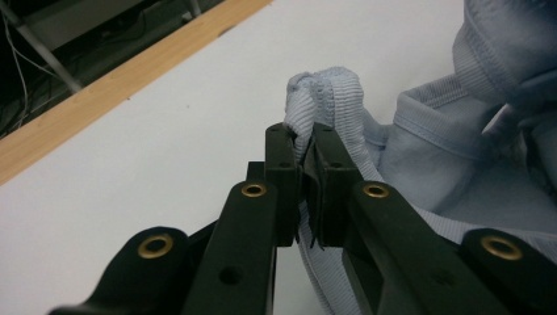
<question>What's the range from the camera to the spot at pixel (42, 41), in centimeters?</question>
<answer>Approx. 120.2 centimetres</answer>
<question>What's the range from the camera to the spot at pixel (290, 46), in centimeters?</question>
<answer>Approx. 28.5 centimetres</answer>
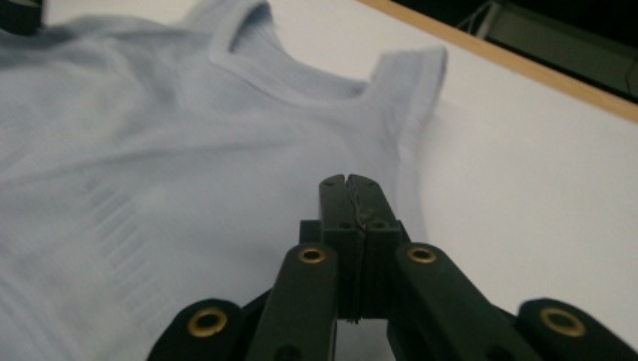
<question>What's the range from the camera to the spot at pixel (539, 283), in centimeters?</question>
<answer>Approx. 17.1 centimetres</answer>
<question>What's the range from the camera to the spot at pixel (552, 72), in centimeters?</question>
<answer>Approx. 38.5 centimetres</answer>
